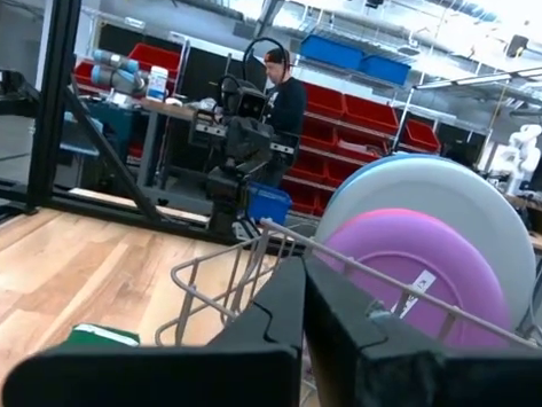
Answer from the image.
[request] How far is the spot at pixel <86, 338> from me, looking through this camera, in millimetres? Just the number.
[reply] 355
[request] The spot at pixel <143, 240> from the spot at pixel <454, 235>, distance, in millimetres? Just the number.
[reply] 536
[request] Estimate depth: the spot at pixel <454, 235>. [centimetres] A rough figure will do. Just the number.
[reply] 34
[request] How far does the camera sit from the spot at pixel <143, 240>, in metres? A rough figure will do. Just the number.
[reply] 0.69
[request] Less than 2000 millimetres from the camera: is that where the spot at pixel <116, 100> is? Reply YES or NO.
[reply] NO.
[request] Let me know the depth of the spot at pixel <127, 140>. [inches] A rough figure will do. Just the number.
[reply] 98
